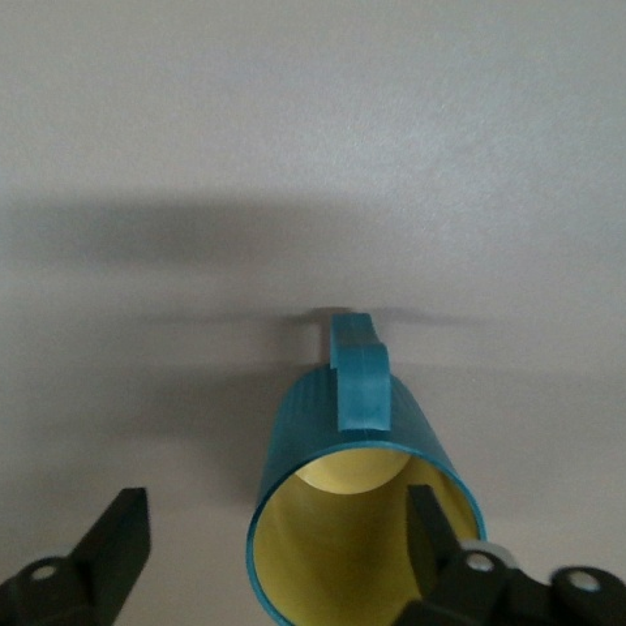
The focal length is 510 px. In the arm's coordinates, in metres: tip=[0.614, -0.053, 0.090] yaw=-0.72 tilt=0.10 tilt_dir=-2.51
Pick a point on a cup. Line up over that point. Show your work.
Cup: at (335, 432)
Spot straight below the gripper: (280, 483)
Gap right in the picture ≈ 0.019 m
Gap up in the picture ≈ 0.016 m
Picture right, in the arm's axes = (cos(yaw), sin(yaw)) = (cos(-0.72), sin(-0.72)) = (0.752, -0.659)
Picture up, in the arm's axes = (-sin(yaw), cos(yaw)) = (0.659, 0.752)
Move = gap right × picture right + gap up × picture up = 0.019 × (0.752, -0.659) + 0.016 × (0.659, 0.752) = (0.025, 0.000) m
Target = tip + move = (0.614, -0.053) + (0.025, 0.000) = (0.639, -0.053) m
Length of the move = √(0.025² + 0.000²) = 0.025 m
Already lined up (within 0.02 m)? 0.025 ≥ 0.02, so no
